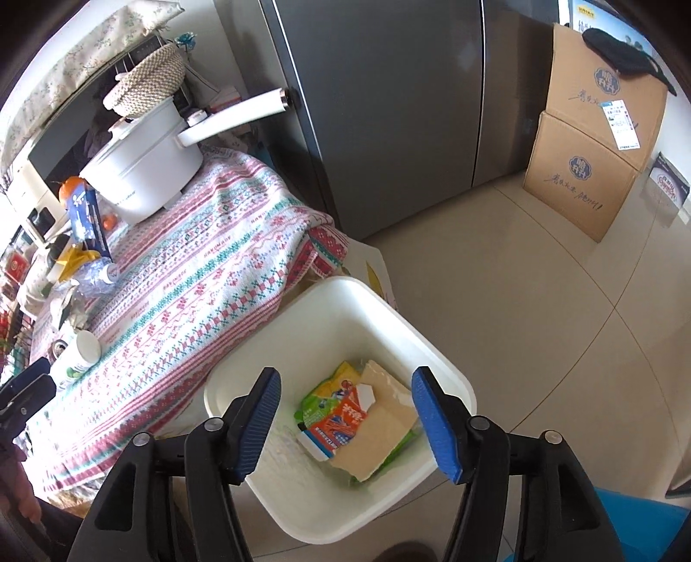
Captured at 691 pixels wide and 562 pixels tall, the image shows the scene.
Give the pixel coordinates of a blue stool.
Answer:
(639, 532)

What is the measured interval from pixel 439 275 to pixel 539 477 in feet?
1.866

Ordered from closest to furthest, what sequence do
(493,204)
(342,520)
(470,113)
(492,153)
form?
(342,520), (470,113), (492,153), (493,204)

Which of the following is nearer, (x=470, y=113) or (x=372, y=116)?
(x=372, y=116)

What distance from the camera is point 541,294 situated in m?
0.514

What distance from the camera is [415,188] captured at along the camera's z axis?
555mm

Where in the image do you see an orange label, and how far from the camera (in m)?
[347,420], 0.417 m

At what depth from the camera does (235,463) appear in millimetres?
62

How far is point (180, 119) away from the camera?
33.4 centimetres

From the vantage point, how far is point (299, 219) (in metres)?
0.256

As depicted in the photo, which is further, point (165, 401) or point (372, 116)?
point (372, 116)

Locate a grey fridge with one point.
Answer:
[380, 108]

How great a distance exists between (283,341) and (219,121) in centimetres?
36.1

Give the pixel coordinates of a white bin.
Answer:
(436,368)

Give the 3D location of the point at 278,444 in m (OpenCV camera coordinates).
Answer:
(-0.095, 0.193, 0.321)

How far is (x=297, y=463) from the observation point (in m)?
0.324

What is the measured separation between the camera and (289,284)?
26.2cm

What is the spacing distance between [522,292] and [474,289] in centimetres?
12.7

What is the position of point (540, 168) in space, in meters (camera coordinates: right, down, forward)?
(0.591, -0.414, 0.575)

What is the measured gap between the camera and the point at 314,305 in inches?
12.15

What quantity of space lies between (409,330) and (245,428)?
0.201 meters

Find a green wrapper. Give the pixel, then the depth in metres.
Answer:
[322, 400], 0.442 metres
